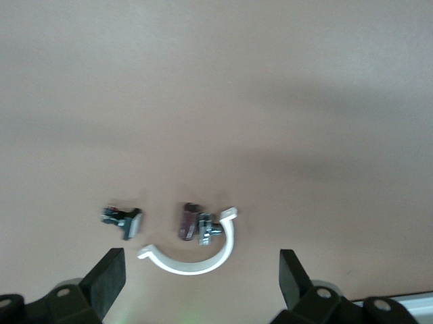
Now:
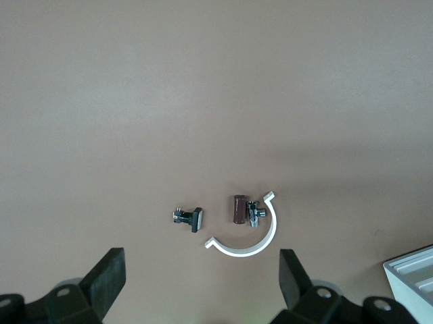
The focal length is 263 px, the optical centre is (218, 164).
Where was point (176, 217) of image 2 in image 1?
[106, 217]
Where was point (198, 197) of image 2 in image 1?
[138, 196]
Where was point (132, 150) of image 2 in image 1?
[51, 120]
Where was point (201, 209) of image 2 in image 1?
[140, 211]
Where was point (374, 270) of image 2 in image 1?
hidden
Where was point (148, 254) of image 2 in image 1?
[69, 248]
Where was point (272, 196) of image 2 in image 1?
[234, 215]
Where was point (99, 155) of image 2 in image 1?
[0, 117]
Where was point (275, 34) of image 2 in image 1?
out of view
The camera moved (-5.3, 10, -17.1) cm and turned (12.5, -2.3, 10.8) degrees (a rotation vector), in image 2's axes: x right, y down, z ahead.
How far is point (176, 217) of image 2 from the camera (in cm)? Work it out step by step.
In image 1: (106, 217)
Lens distortion: small
Corrected for the turn = (106, 217) rotated by (-12.5, 2.3, -10.8) degrees = (128, 300)
Parallax in y = 300 - 217 = 83 px
Pixels from centre = 300 - 164 = 136 px
Depth = (focal length * move down - pixels from centre * move ahead) / parallax = (263 * 10 - 136 * (-17.1)) / 83 = (2630 - (-2325.6)) / 83 = 4955.6 / 83 = 59.7 cm
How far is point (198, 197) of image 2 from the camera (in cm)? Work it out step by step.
In image 1: (138, 196)
Lens distortion: small
Corrected for the turn = (138, 196) rotated by (-12.5, 2.3, -10.8) degrees = (158, 270)
Parallax in y = 270 - 197 = 73 px
Pixels from centre = 270 - 164 = 106 px
Depth = (focal length * move down - pixels from centre * move ahead) / parallax = (263 * 10 - 106 * (-17.1)) / 73 = (2630 - (-1812.6)) / 73 = 4442.6 / 73 = 60.9 cm
